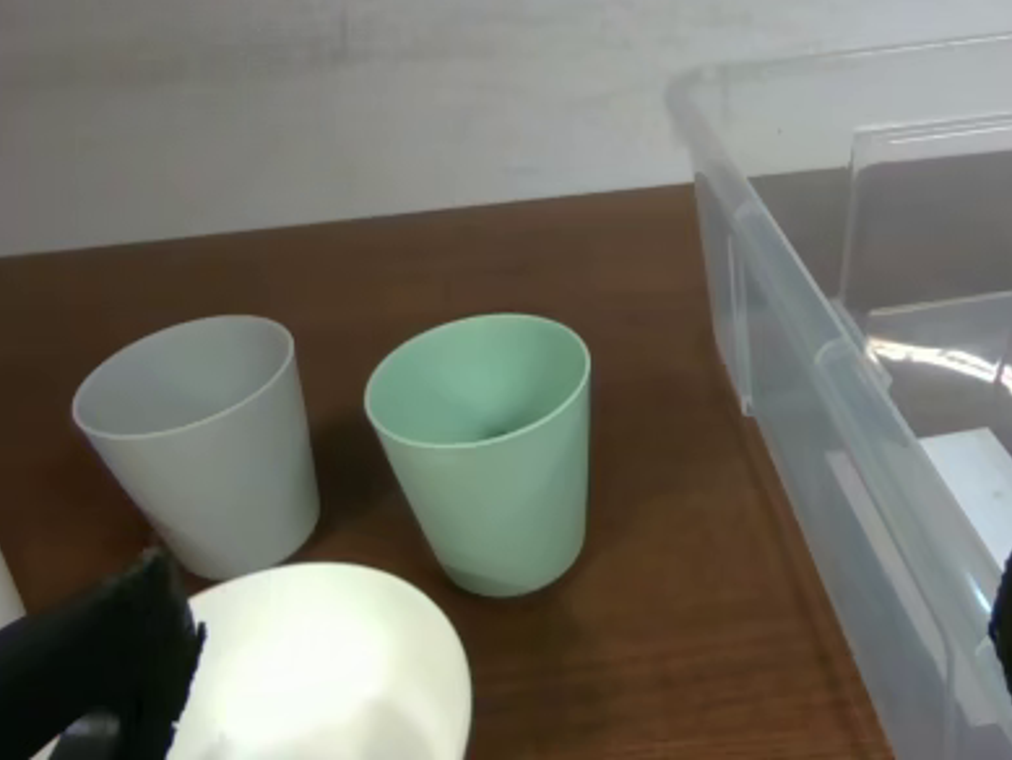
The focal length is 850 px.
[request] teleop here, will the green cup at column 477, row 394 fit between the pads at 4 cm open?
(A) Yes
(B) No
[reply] B
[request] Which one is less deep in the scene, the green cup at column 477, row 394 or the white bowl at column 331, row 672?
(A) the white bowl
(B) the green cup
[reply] A
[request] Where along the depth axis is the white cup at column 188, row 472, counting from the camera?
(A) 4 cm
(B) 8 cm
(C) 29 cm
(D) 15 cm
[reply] C
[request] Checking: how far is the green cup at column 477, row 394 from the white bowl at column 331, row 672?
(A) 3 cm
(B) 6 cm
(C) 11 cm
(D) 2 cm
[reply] C
